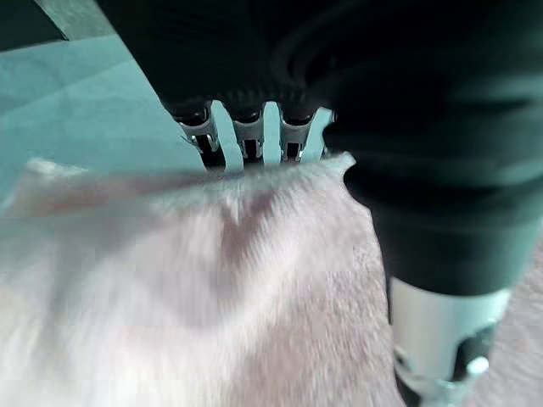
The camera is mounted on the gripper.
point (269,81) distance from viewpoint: 7cm
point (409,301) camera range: 8cm
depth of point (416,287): 7cm
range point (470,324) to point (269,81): 8cm
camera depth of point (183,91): 8cm
